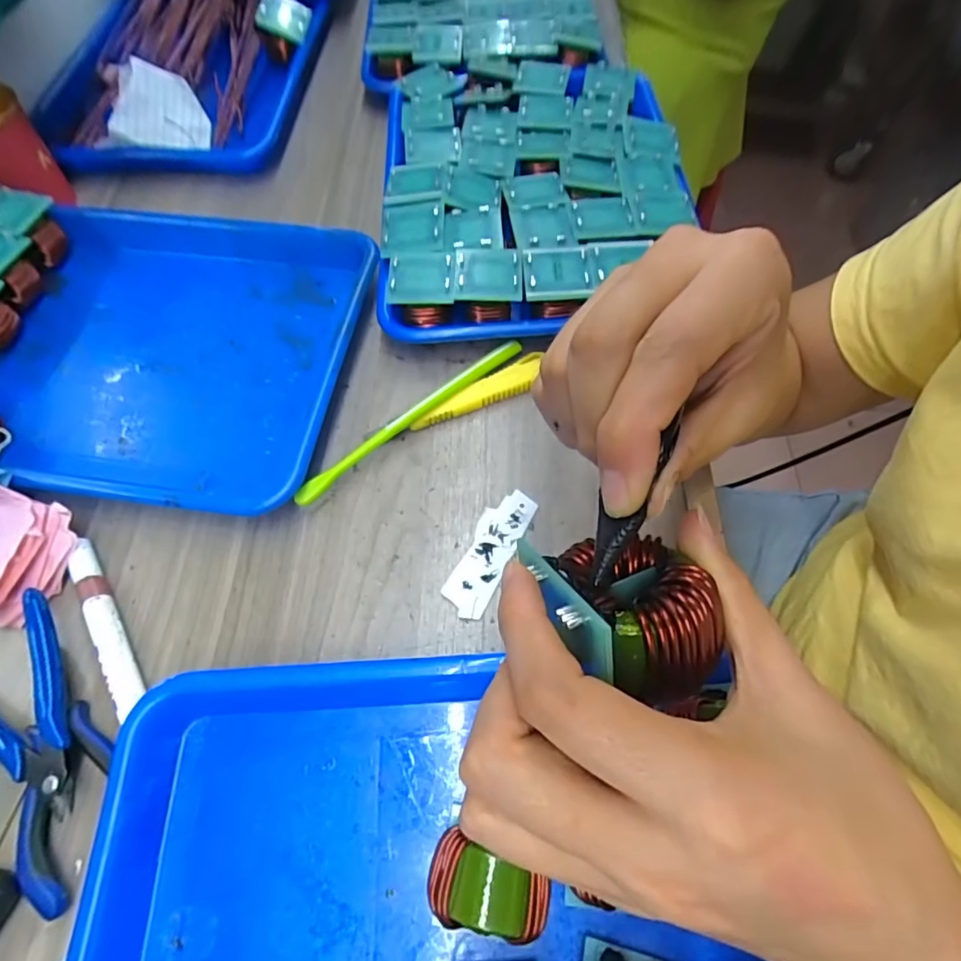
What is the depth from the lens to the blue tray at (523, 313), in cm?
43.5
